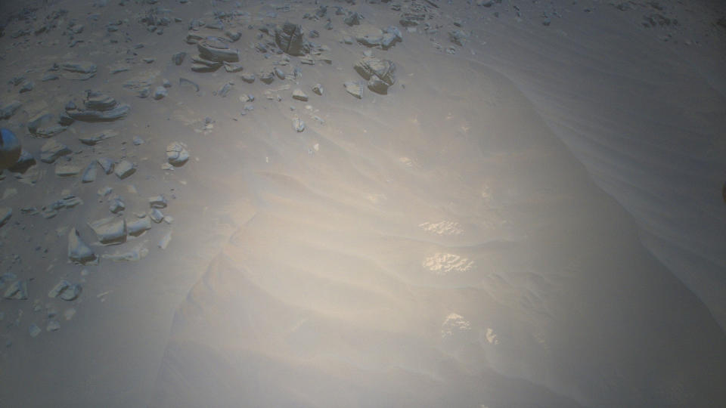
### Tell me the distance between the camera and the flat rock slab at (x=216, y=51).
Approx. 315 centimeters

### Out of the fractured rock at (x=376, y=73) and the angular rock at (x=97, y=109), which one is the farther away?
The fractured rock

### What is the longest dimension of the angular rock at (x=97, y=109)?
Approx. 52 centimeters

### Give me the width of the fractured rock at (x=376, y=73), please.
Approx. 41 centimeters

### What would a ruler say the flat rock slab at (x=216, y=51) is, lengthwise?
Approx. 42 centimeters

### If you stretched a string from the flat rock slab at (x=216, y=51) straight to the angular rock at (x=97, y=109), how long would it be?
Approx. 112 centimeters

